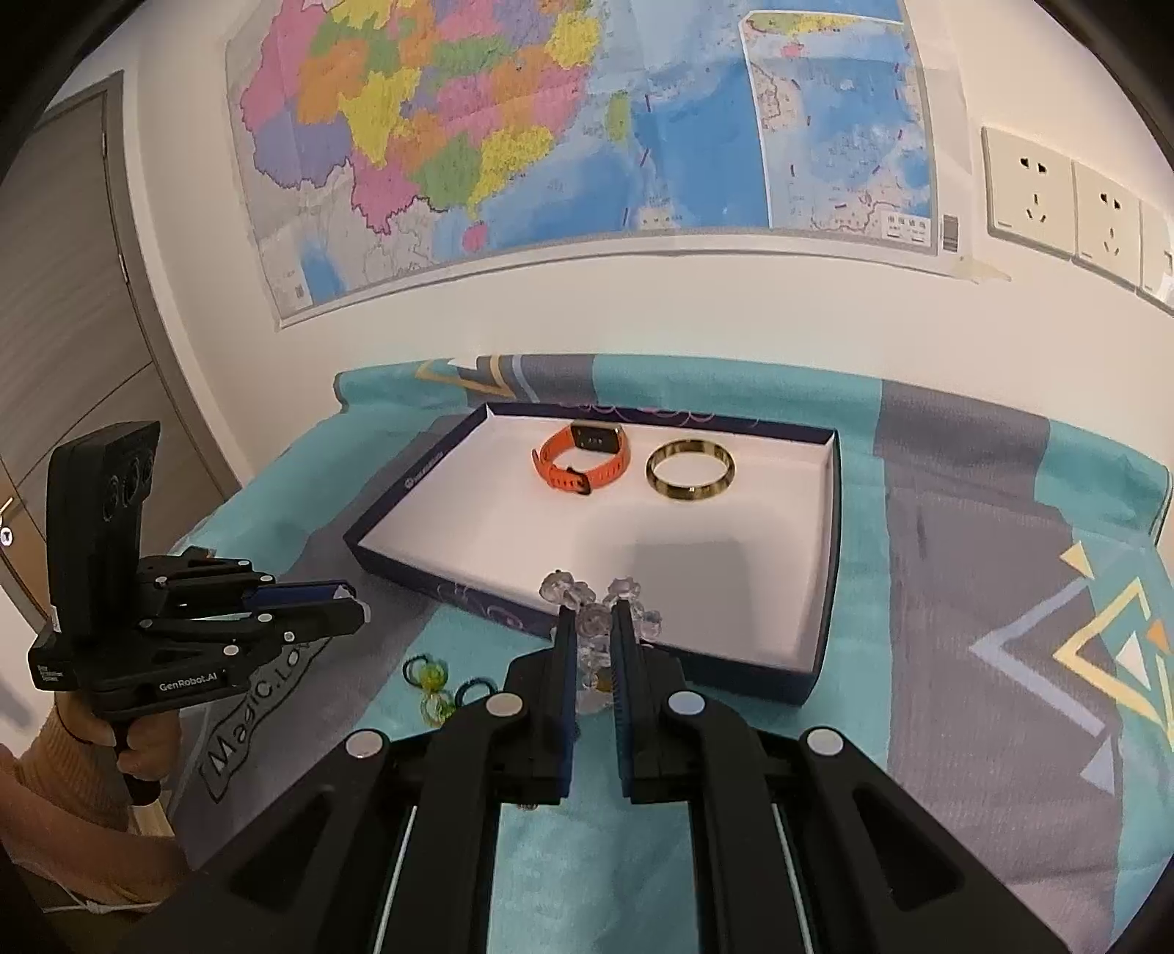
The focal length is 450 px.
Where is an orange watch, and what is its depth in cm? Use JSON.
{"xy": [585, 435], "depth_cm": 34.5}
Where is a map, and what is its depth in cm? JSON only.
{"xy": [413, 140], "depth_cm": 32.1}
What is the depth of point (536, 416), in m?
0.381
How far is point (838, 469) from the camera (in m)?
0.244
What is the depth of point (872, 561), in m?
0.222
